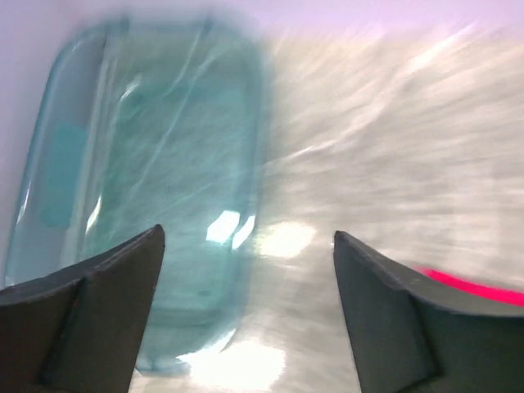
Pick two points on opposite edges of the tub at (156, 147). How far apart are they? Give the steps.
Real size ≈ 28.6 cm
Edges: (25, 170), (257, 208)
Size in pixels = √((257 − 25)² + (208 − 170)²) = 235 px
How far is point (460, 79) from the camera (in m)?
0.419
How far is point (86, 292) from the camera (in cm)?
8.5
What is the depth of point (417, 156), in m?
0.401
